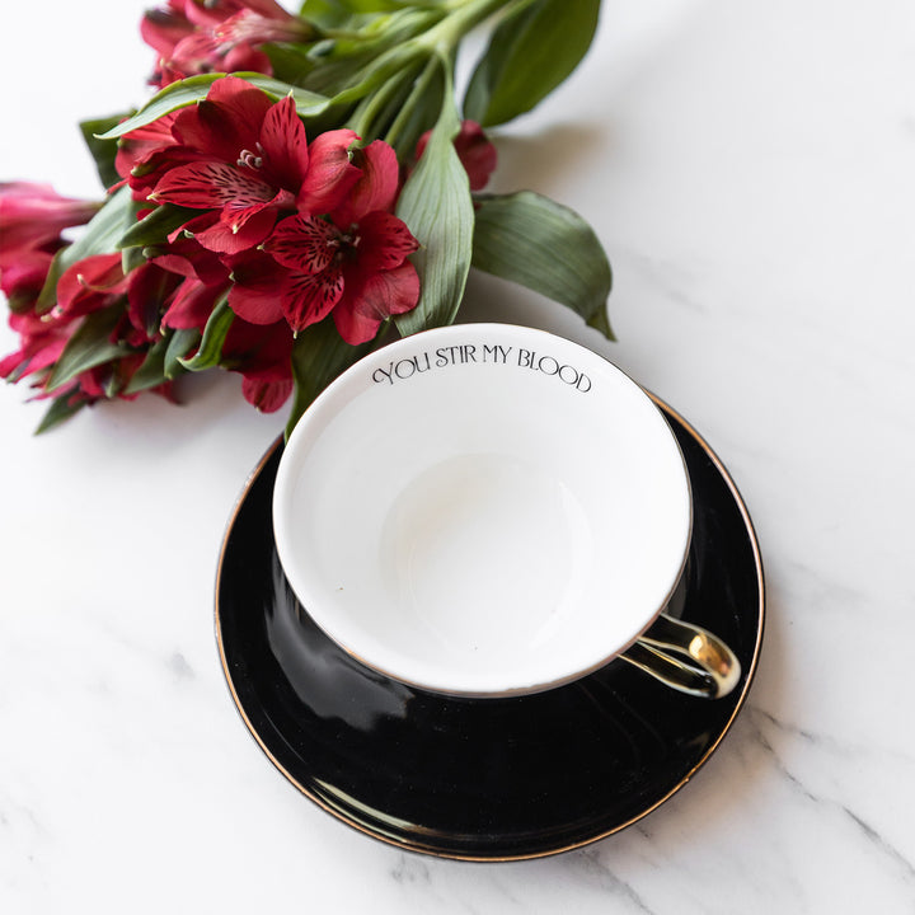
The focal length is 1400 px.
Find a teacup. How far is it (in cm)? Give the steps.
Position in the image: (494, 519)
Edges: (289, 439), (738, 664)
Apparent span = √((738 - 289)² + (664 - 439)²) = 502 px
Real span ≈ 13.4 cm
Depth = focal length · real span / apparent span = 1400 · 13.4 / 502 = 37.4 cm
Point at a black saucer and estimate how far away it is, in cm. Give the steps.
Position in the image: (479, 740)
Edges: (243, 713), (746, 694)
Apparent span = √((746 - 243)² + (713 - 694)²) = 503 px
Real span ≈ 12.7 cm
Depth = focal length · real span / apparent span = 1400 · 12.7 / 503 = 35.3 cm
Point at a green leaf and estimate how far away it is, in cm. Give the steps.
Position in the image: (439, 226)
Edges: (433, 325), (449, 87)
Apparent span = √((449 - 433)² + (325 - 87)²) = 239 px
Real span ≈ 6.3 cm
Depth = focal length · real span / apparent span = 1400 · 6.3 / 239 = 36.9 cm
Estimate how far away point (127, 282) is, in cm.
37.8
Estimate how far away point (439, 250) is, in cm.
36.8
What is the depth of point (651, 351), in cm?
41.9
